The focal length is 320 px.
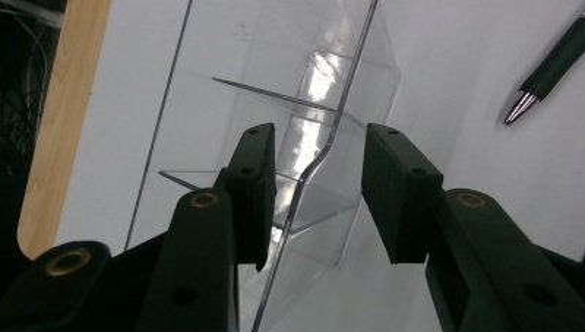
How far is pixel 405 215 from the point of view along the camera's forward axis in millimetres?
81

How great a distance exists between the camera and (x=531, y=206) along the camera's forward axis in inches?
6.02

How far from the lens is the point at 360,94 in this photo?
4.62 inches

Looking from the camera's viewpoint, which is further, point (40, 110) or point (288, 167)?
point (40, 110)

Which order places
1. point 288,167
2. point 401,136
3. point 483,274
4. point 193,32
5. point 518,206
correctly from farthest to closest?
point 288,167 > point 518,206 > point 193,32 > point 401,136 > point 483,274

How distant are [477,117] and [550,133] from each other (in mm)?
33

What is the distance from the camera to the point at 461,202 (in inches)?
2.91

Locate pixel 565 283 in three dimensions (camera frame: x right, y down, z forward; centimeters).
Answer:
(4.5, 1.9, 5.1)

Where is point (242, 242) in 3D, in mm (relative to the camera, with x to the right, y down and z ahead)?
(-14, 20, 86)

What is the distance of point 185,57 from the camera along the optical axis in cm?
12.4

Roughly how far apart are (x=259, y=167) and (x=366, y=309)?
14.2cm

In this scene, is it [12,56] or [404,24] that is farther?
[12,56]

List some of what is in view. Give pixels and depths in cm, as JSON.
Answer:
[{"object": "organizer", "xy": [281, 84], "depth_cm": 20.8}]

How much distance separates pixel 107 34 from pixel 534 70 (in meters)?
0.314

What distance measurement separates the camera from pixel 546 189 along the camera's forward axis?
0.150m

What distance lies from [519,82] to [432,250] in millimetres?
124

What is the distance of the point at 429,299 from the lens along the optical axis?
17.1 cm

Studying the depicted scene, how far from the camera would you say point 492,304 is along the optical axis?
0.051 metres
